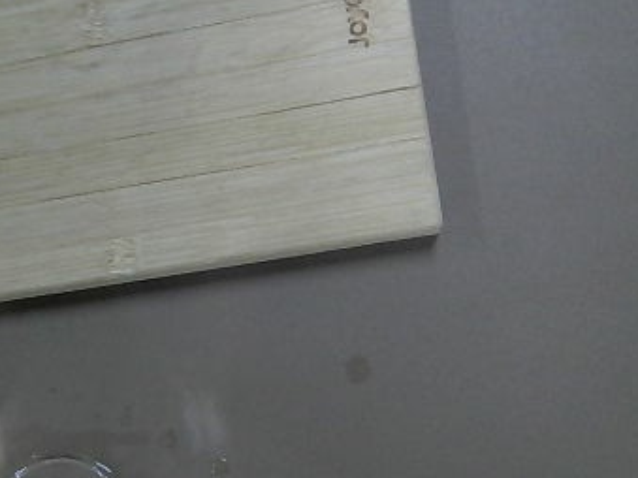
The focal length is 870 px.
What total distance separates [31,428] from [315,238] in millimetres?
164

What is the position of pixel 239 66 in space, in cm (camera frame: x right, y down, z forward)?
(-3.6, -7.8, 39.9)

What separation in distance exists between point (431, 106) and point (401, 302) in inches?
3.55

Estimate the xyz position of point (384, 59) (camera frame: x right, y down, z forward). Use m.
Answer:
(0.028, -0.079, 0.396)

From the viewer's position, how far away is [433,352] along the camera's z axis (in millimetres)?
395

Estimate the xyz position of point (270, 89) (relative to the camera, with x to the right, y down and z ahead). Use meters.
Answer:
(-0.022, -0.067, 0.397)

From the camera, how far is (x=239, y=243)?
390 mm

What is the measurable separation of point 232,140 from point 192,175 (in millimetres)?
24

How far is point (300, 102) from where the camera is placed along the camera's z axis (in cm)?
39.6

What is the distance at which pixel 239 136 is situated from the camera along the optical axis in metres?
0.40

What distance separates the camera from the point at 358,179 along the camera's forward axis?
39.0 cm

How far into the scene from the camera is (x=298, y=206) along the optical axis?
1.281 ft

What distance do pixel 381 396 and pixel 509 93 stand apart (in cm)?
14.8

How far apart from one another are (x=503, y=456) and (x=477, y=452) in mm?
11

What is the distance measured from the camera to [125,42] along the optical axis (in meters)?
0.40

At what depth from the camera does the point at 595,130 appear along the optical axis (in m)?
0.40

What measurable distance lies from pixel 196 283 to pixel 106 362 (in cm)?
5.8

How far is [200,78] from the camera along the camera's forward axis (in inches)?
15.74
